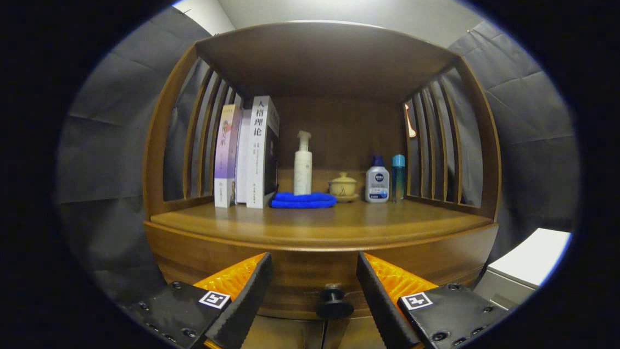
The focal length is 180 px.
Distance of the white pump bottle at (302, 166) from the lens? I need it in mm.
The white pump bottle at (302, 166) appears at a camera distance of 420mm.
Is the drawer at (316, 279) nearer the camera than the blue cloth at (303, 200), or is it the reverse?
In the depth comparison of the drawer at (316, 279) and the blue cloth at (303, 200), the closer one is the drawer.
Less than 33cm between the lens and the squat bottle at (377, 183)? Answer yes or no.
no
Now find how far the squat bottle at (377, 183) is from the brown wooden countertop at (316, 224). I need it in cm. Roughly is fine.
The distance from the brown wooden countertop at (316, 224) to the squat bottle at (377, 183) is 26cm.
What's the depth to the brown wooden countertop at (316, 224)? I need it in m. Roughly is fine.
Relative to the camera, the brown wooden countertop at (316, 224) sits at a depth of 0.24m.
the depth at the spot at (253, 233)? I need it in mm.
In camera coordinates, the spot at (253, 233) has a depth of 187mm.
